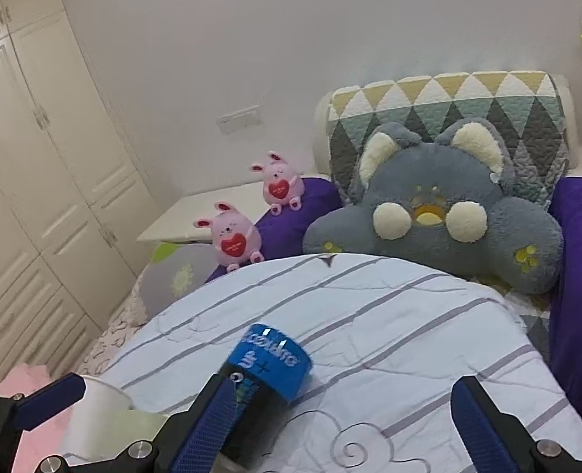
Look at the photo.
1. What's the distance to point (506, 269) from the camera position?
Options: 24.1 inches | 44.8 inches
24.1 inches
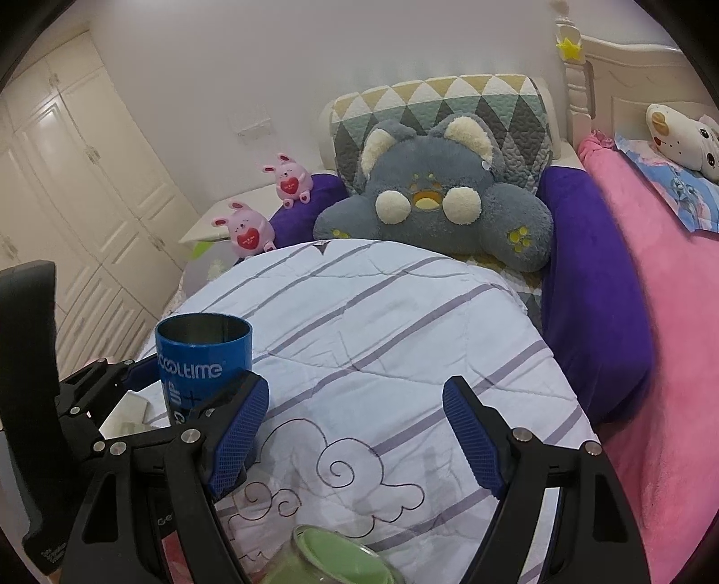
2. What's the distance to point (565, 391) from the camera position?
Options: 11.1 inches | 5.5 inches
5.5 inches
